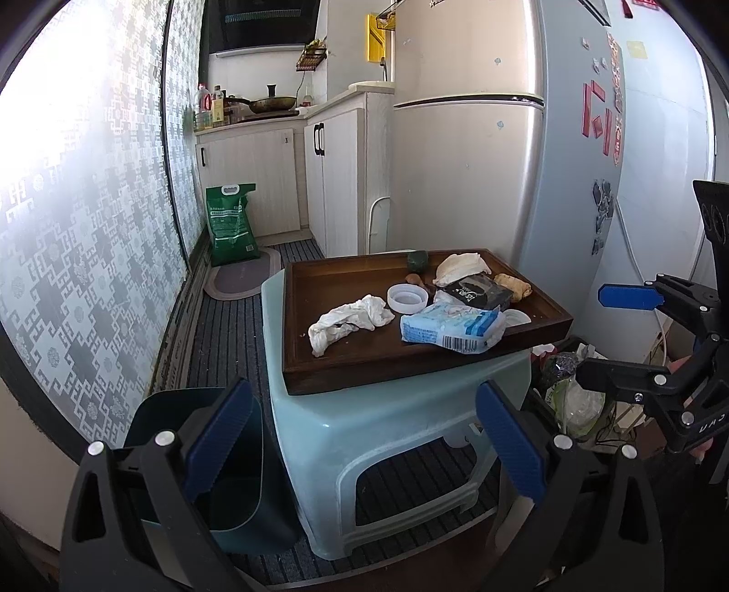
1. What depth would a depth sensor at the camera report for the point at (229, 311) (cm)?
101.2
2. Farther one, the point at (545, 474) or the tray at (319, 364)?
tray at (319, 364)
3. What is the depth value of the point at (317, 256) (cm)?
141.4
